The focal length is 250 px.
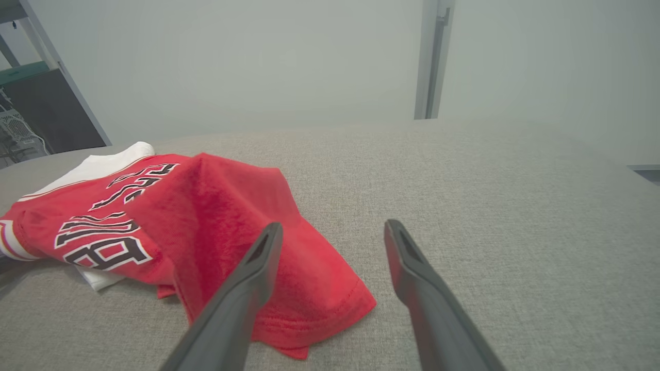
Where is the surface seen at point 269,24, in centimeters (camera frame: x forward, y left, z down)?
(60.3, 14.3, -43.6)

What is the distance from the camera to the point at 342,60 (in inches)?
25.26

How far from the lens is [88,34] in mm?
630

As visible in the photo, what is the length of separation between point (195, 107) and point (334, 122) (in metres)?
0.410

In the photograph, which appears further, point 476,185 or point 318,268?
point 476,185

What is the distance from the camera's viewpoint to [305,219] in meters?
0.204

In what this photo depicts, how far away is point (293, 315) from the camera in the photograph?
0.134m

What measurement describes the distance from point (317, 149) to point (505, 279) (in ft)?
0.817

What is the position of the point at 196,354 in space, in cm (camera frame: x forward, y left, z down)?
(5.6, 2.9, 3.3)

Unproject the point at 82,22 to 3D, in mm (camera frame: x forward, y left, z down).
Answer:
(613, 631, -470)

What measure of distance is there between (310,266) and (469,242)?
13.1 cm

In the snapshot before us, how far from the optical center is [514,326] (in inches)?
5.82

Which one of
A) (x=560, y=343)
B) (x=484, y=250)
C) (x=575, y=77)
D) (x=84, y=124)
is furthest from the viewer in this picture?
(x=84, y=124)

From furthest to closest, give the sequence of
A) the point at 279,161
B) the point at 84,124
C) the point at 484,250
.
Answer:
the point at 84,124, the point at 279,161, the point at 484,250

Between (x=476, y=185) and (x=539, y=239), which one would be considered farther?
(x=476, y=185)

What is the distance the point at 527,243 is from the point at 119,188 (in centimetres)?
35.3

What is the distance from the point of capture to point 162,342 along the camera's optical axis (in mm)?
156

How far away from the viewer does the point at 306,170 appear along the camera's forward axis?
29.1 cm

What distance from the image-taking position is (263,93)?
702 millimetres

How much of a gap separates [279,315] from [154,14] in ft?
2.639

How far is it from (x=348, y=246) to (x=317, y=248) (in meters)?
0.033

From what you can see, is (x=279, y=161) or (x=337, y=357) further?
(x=279, y=161)

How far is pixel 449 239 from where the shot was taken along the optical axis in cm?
19.8
